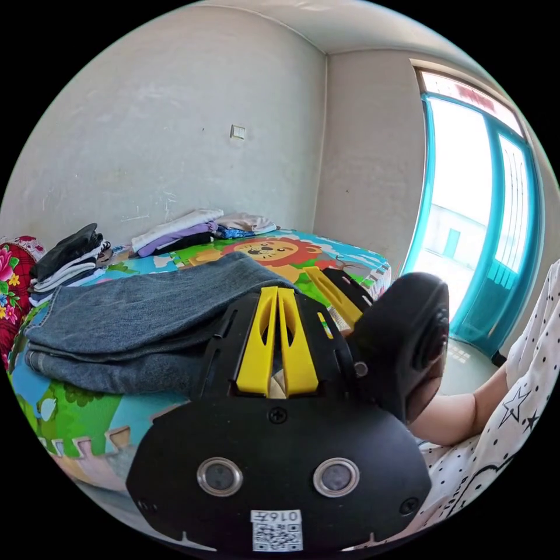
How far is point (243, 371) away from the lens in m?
0.07

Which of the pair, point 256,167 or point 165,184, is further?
point 256,167

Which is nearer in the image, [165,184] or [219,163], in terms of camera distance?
[165,184]

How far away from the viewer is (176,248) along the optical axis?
0.69 meters

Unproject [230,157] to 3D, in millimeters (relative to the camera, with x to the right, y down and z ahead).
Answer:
(-388, -962, 974)

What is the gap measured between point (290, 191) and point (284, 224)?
0.36m

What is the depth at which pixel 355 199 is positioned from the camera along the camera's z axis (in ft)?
5.11

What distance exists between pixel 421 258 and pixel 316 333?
2.10 m

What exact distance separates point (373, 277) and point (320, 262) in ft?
0.67

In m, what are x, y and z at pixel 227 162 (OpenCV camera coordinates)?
(-0.407, -0.921, 0.980)

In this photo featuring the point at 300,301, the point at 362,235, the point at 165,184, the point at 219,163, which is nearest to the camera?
the point at 300,301

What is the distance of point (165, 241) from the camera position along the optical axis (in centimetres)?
65.0

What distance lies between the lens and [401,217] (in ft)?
4.30

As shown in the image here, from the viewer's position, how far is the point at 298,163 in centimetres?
141.6

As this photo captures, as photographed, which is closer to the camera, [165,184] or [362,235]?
[165,184]

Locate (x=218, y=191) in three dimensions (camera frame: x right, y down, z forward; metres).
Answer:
(-0.476, -0.708, 1.050)

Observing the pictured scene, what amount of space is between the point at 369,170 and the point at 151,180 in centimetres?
191.2

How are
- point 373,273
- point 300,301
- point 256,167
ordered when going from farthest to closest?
point 256,167 > point 373,273 > point 300,301

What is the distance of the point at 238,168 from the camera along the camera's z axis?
106.2cm

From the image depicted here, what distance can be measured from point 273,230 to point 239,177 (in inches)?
21.35

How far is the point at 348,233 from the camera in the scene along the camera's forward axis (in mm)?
1755

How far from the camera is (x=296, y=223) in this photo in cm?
178.8

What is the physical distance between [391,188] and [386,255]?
71.1 cm
